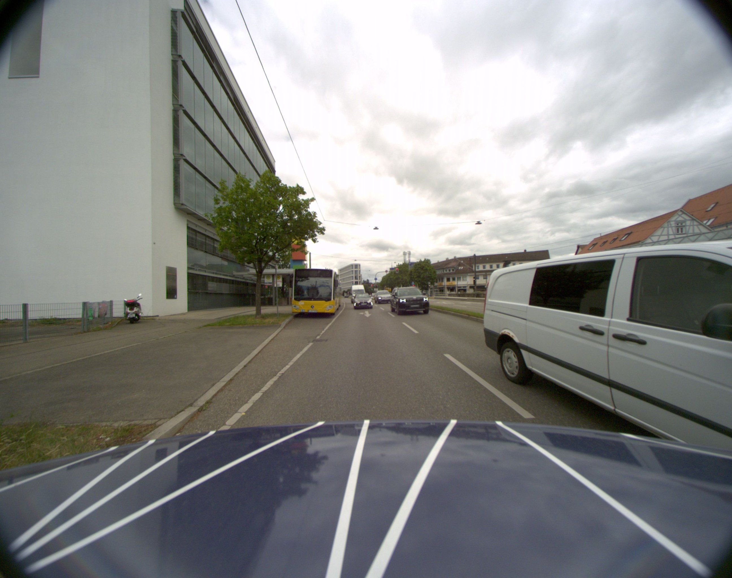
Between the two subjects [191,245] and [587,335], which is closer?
[587,335]

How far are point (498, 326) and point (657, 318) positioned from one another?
6.01 ft

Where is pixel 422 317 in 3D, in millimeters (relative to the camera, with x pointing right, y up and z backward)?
(3308, -1522, -15475)

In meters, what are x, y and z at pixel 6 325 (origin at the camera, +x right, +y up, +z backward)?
(-19.03, -1.77, -13.56)

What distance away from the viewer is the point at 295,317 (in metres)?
15.7

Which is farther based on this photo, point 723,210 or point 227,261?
point 723,210

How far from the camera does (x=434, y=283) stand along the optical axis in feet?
247

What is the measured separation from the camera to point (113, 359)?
633 centimetres

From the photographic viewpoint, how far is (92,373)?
5.30 metres

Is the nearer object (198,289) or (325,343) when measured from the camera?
(325,343)

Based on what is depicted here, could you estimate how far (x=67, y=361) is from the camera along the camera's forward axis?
613 centimetres

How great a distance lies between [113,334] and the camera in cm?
974

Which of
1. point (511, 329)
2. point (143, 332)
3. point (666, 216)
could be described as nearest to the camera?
point (511, 329)

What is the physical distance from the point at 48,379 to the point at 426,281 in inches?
2951

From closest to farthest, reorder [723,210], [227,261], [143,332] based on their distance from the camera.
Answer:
[143,332] → [227,261] → [723,210]

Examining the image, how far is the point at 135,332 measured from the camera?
10211mm

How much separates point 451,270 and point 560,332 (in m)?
79.8

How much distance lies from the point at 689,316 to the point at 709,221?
206ft

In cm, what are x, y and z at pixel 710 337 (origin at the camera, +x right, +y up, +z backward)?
(235, -31, -176)

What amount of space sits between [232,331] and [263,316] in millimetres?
4963

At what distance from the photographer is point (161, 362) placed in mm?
6136

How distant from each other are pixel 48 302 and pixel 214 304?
8745 millimetres

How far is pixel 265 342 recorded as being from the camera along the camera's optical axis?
8.51m
